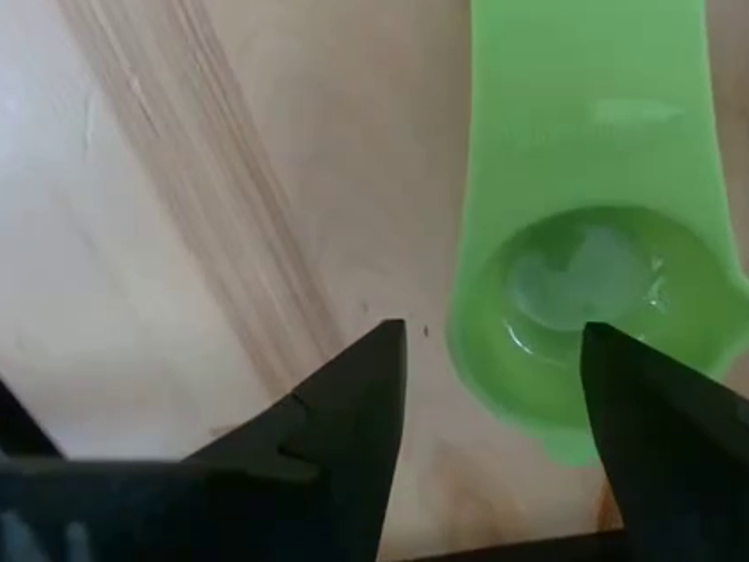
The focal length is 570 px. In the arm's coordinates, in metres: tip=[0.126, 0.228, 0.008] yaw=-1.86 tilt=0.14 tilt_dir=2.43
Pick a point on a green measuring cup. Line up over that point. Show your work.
Green measuring cup: pixel (596, 287)
Spot straight below the gripper: (498, 323)
Error right in the picture ≈ 0.019 m
Error up in the picture ≈ 0.006 m
Picture right, in the arm's axes = (cos(yaw), sin(yaw)) = (cos(-1.86), sin(-1.86)) = (-0.285, -0.958)
Picture up, in the arm's axes = (-sin(yaw), cos(yaw)) = (0.958, -0.285)
Move = error right × picture right + error up × picture up = 0.019 × (-0.285, -0.958) + 0.006 × (0.958, -0.285) = (0.000, -0.020) m
Target = tip + move = (0.126, 0.228) + (0.000, -0.020) = (0.126, 0.208) m
Length of the move = √(0.000² + (-0.020)²) = 0.02000 m
Lined up already (within 0.02 m)? 0.02000 ≥ 0.02, so no
